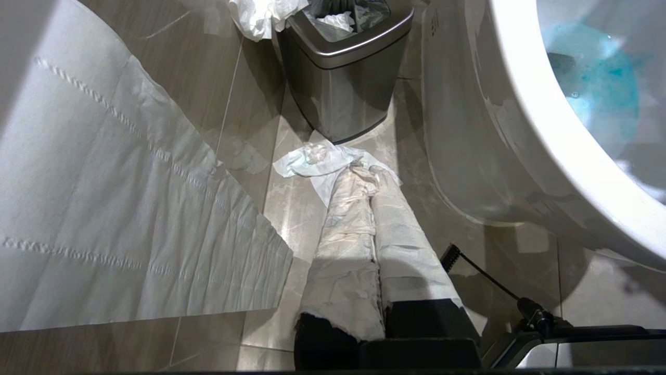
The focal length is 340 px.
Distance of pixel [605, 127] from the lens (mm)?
472 mm
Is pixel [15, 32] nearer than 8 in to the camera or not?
Yes
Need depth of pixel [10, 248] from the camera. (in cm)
9.5 cm
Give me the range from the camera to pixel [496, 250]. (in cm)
70.3 cm
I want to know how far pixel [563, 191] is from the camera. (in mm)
292 mm
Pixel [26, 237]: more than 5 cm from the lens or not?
Yes
